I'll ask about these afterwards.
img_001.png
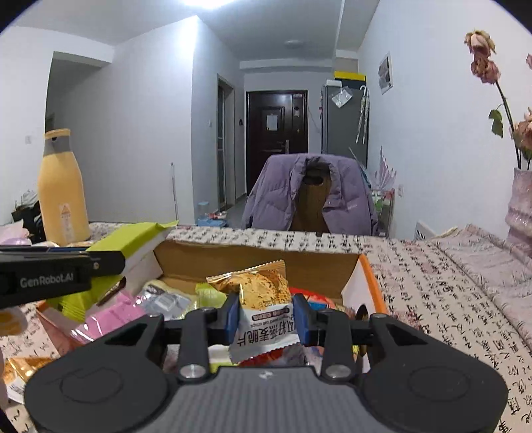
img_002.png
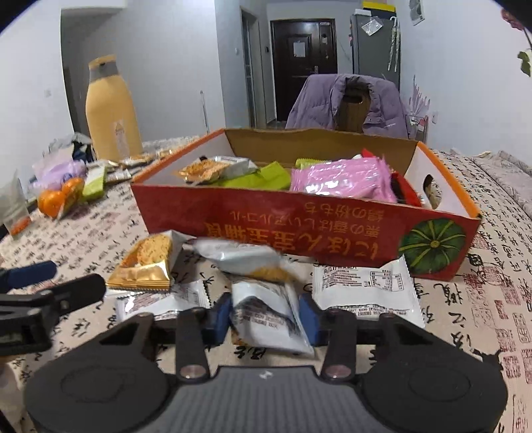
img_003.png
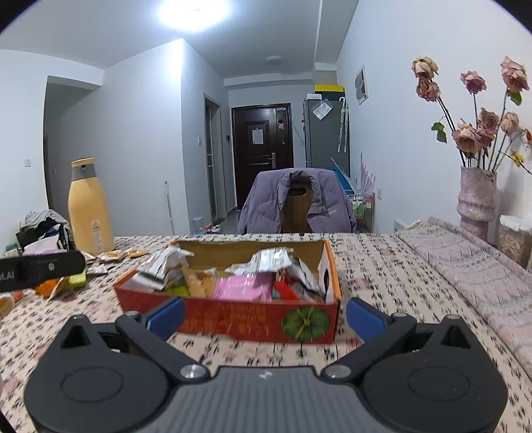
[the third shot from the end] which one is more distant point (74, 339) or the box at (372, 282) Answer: the box at (372, 282)
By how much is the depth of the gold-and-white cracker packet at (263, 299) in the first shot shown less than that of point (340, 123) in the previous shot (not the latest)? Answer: 0.91 meters
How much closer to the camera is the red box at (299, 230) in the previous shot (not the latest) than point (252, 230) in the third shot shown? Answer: 1.13 meters
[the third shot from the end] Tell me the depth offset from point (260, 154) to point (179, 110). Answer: -2.17 meters
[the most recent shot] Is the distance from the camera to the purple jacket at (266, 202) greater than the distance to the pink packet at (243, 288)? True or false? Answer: true
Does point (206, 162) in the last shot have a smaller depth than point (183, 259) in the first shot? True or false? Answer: false
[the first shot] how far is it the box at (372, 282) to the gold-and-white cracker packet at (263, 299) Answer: 0.15 meters
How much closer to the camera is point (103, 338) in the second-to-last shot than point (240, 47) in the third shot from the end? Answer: 3.03 meters
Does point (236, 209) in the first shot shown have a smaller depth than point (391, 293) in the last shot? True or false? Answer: false
